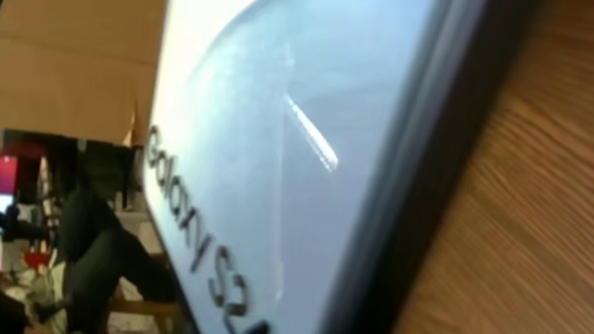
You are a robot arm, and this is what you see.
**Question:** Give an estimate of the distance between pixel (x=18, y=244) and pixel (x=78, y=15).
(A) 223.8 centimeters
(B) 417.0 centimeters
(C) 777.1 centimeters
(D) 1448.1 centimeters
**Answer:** A

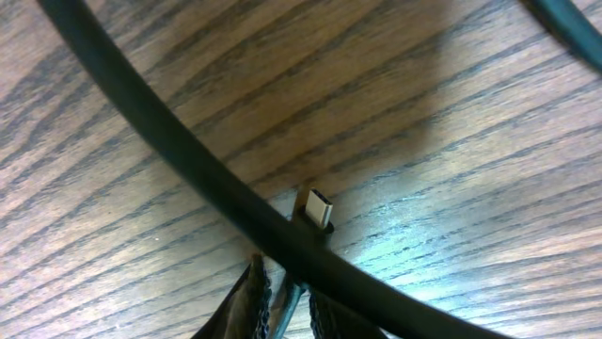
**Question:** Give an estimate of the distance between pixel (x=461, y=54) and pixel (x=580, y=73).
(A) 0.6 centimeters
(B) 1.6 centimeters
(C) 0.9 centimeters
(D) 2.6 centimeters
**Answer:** D

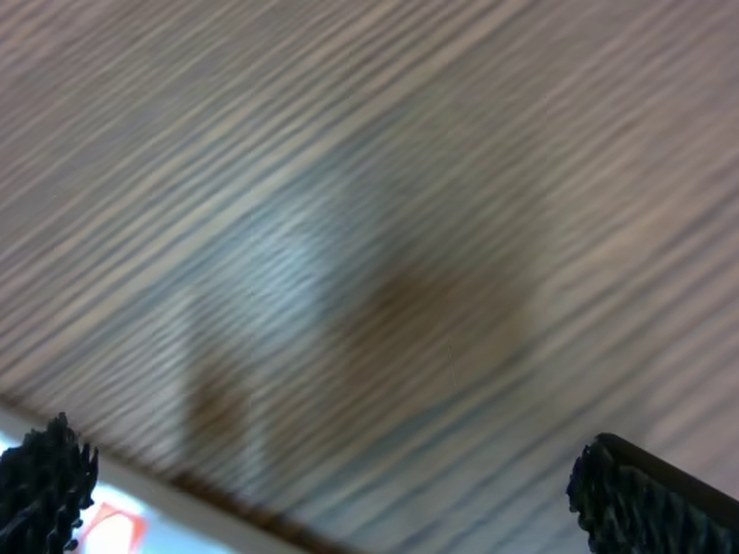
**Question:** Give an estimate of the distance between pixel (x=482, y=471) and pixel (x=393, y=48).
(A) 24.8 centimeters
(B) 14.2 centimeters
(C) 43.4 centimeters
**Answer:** B

